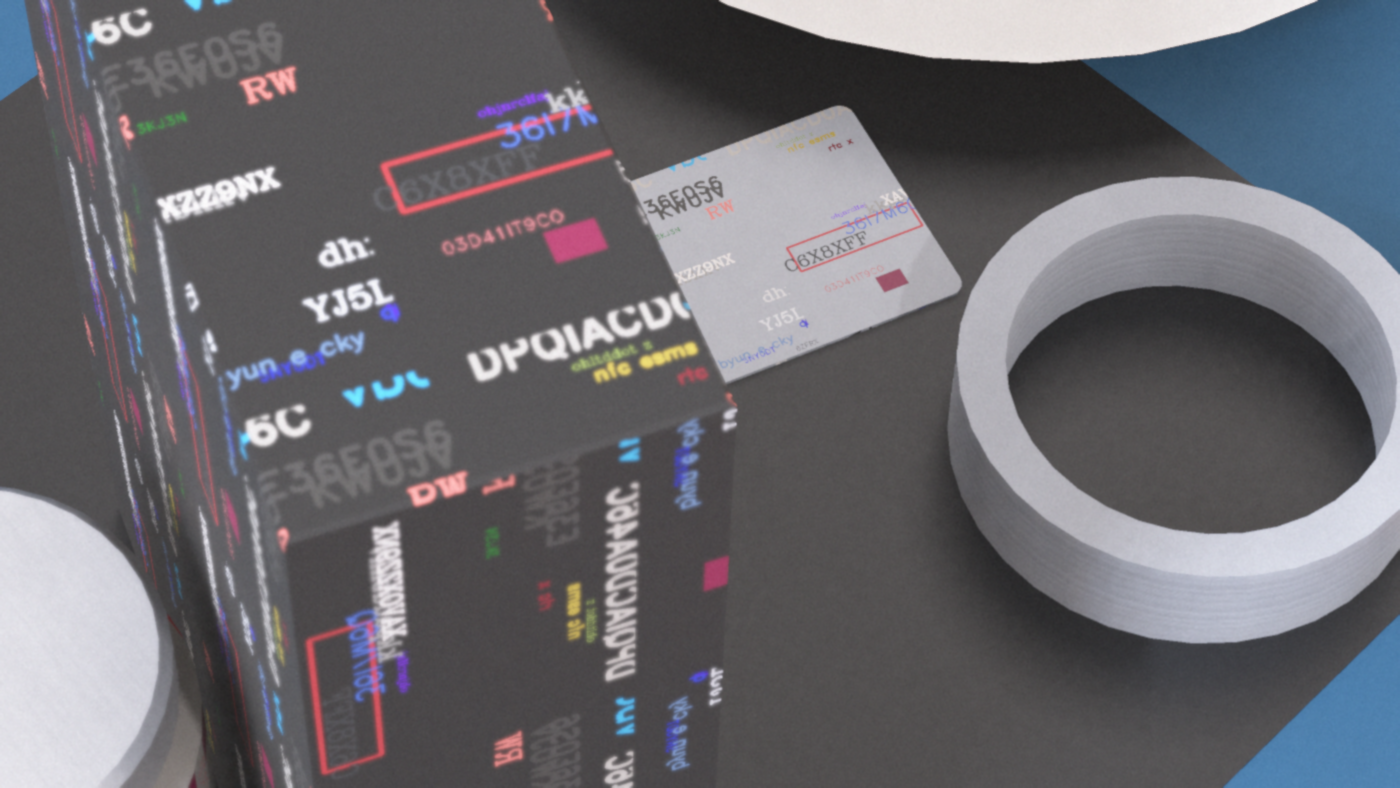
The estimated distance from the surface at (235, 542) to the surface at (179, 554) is ten centimetres.
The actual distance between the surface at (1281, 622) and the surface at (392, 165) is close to twenty-six centimetres.
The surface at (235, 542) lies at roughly fifty-six centimetres from the camera.
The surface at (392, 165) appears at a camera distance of fifty-three centimetres.
